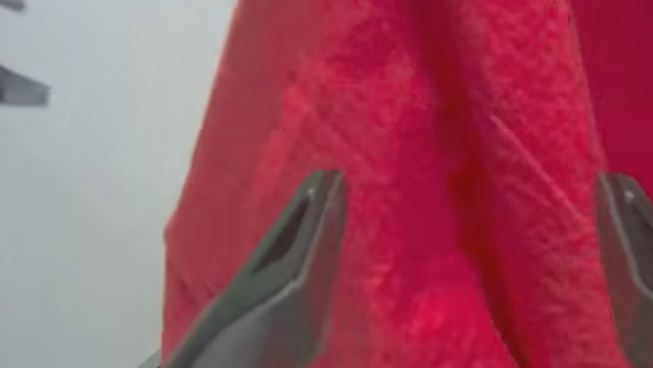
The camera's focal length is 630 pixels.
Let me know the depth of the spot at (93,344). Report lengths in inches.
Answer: 25.3 in
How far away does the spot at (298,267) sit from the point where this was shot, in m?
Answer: 0.088 m
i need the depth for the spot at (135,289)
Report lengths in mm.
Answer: 656 mm
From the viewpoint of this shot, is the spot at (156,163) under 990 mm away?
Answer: Yes
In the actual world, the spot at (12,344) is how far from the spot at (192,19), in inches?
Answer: 12.5 in
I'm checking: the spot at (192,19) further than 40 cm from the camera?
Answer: Yes
